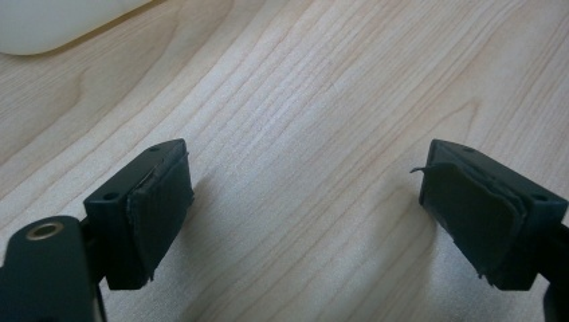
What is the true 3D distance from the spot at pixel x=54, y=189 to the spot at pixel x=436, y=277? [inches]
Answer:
5.2 inches
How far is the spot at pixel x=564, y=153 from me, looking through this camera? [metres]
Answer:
0.107 metres
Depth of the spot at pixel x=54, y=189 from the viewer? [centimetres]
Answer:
10.1 centimetres
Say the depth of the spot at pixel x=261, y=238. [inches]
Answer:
3.7 inches
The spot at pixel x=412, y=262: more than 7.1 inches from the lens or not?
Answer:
Nope
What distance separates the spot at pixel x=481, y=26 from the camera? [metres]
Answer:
0.136 metres
